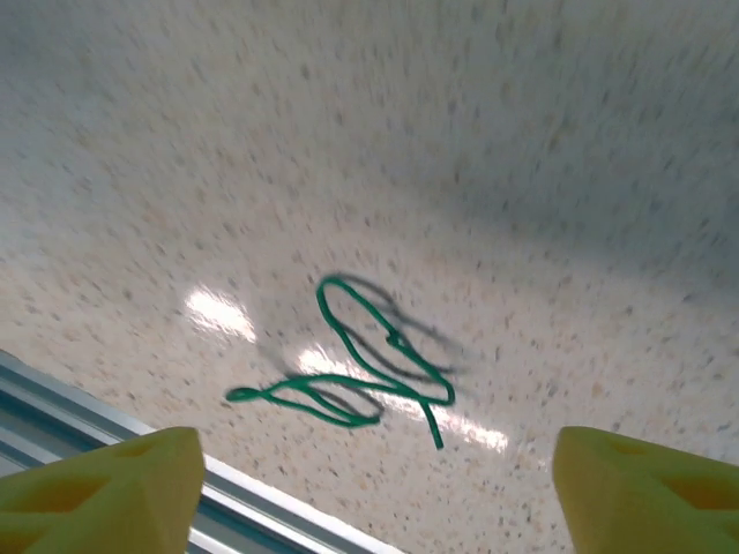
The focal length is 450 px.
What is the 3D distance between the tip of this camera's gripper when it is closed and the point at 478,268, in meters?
0.108

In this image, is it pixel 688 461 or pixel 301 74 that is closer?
pixel 688 461

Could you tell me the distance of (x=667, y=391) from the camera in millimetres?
175

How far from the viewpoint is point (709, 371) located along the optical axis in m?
0.171

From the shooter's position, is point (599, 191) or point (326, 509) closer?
point (599, 191)

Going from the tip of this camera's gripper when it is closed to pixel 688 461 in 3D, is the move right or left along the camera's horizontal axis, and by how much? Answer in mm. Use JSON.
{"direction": "right", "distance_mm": 51}

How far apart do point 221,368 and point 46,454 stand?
12.9cm

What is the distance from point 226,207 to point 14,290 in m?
0.136

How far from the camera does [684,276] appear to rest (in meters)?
0.168

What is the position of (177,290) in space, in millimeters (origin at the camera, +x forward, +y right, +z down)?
(217, -93, 4)

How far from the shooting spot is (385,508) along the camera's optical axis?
0.690 feet

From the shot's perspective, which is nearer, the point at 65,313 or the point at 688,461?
the point at 688,461

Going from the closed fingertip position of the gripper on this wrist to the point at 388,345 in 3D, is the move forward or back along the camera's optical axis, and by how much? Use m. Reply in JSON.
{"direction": "forward", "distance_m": 0.105}

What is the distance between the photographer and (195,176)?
20.5cm

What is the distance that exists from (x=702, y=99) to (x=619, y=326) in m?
0.086

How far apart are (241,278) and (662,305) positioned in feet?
0.574

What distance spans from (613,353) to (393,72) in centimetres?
14.2

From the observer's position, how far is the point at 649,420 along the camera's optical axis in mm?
178

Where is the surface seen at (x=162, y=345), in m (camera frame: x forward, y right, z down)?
(0.224, -0.104, 0.032)

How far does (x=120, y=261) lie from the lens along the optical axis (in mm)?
221

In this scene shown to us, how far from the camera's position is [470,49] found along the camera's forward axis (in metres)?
0.171

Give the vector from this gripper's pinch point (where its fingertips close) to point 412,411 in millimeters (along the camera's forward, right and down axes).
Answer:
(107, 17, 23)

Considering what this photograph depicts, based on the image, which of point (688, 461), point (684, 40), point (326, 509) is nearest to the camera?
point (688, 461)

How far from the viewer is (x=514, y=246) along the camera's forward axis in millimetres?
179

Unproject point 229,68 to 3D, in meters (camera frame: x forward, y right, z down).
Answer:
(0.193, -0.061, -0.092)

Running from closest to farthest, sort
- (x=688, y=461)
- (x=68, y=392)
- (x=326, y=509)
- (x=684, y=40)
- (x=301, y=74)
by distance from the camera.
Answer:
(x=688, y=461)
(x=684, y=40)
(x=301, y=74)
(x=326, y=509)
(x=68, y=392)

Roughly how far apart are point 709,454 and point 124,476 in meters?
0.205
